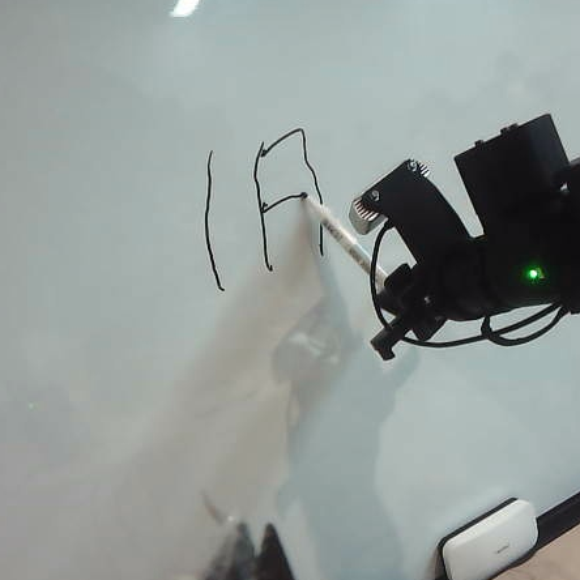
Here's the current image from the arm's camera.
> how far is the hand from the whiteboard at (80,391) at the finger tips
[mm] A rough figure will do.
435 millimeters.
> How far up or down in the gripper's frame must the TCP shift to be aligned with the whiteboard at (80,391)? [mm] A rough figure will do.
217 millimeters down.
